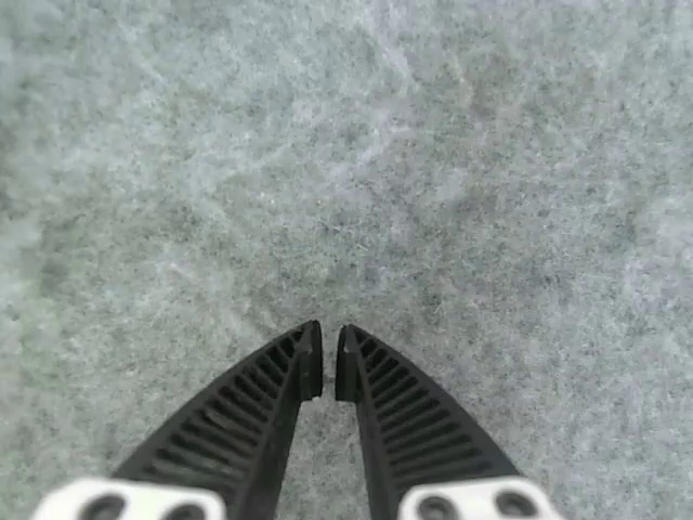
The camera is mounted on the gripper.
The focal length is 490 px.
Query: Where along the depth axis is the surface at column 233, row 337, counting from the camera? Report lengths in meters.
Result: The camera is 0.138 m from the surface at column 233, row 337.
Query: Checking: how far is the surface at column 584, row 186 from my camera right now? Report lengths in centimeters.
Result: Estimated at 15.5 cm.
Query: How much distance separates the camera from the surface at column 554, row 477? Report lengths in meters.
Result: About 0.145 m from the camera.
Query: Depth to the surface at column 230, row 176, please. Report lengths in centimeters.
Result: Looks like 14.2 cm.
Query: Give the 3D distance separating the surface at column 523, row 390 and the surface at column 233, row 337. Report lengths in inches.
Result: Best guess: 3.4 in.
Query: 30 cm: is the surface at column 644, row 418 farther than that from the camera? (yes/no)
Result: No.
